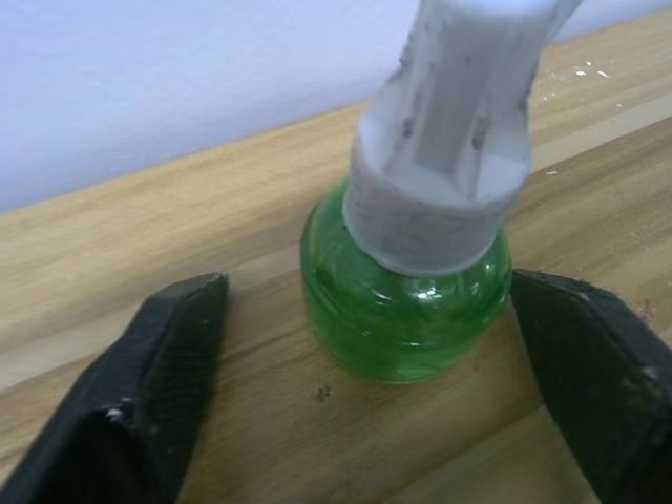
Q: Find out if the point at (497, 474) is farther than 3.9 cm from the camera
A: Yes
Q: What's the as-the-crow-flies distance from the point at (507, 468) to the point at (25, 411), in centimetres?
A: About 10.2 cm
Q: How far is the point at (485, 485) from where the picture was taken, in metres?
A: About 0.084 m
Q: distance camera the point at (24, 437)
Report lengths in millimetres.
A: About 84 mm
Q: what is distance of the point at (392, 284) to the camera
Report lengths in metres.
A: About 0.068 m
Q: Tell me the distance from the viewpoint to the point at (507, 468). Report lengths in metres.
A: About 0.085 m
